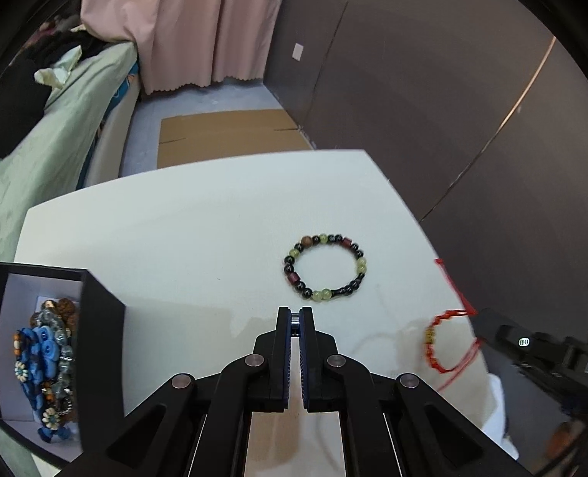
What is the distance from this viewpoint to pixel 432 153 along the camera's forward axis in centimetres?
50.8

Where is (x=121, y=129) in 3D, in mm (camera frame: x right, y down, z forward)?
(-633, -418, 635)

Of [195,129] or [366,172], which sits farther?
[195,129]

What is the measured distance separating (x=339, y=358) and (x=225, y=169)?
200 mm

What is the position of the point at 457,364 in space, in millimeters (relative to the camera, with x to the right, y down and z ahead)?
(150, 112, 155)

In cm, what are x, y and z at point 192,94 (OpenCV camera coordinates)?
(-60.4, -87.9, 113.8)

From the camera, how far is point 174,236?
169 millimetres

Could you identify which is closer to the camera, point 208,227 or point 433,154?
point 208,227

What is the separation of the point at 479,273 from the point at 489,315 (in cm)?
47.4

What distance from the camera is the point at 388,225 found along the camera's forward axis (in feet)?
0.740

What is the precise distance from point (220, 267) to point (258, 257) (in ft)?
0.097

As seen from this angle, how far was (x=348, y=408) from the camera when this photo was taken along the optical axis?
0.052 metres

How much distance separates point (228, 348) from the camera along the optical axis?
0.136m

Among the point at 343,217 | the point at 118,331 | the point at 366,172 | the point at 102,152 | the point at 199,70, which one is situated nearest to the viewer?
the point at 118,331

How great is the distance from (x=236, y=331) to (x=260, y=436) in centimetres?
7.3

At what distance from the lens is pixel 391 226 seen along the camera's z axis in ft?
0.741

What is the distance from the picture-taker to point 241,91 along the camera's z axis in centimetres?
125.6

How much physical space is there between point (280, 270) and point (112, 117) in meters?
0.786

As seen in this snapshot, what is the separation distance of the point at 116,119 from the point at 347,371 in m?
0.905

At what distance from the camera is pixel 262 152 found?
93.5 cm

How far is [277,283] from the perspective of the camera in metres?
0.169

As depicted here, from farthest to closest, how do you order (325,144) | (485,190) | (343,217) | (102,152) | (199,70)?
1. (199,70)
2. (325,144)
3. (102,152)
4. (485,190)
5. (343,217)
